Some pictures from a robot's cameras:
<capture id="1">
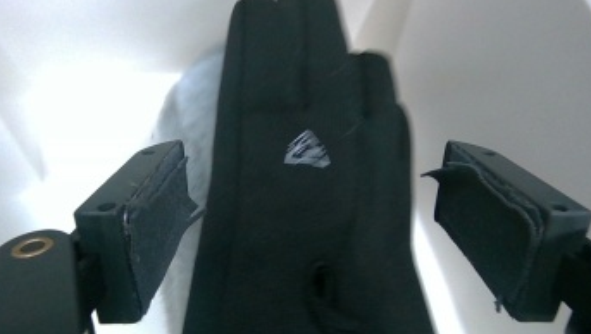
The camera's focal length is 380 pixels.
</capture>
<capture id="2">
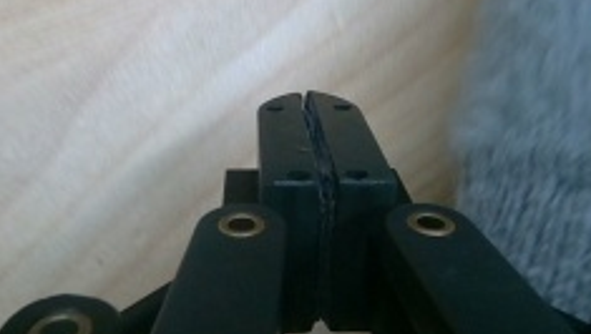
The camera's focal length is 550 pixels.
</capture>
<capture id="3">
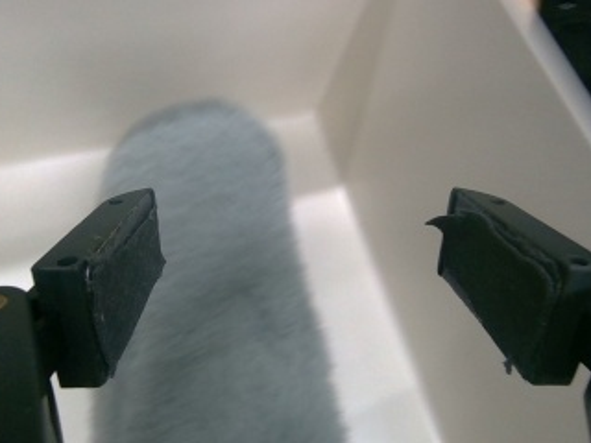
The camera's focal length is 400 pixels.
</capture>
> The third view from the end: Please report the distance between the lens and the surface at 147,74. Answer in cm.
24.1 cm
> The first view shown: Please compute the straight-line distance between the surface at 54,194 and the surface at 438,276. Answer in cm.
23.4 cm
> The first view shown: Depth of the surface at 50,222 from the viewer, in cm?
19.8 cm
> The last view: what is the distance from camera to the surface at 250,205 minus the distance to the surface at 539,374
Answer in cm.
17.3 cm
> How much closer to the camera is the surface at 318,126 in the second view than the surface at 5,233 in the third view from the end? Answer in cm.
8.4 cm
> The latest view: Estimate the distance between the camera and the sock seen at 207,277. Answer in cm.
22.6 cm
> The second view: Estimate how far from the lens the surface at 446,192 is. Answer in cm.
12.7 cm
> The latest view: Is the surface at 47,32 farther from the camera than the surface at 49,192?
nope
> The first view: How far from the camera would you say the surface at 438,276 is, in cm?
23.6 cm
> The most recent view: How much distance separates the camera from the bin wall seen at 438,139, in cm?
19.9 cm
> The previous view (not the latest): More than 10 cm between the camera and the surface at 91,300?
nope
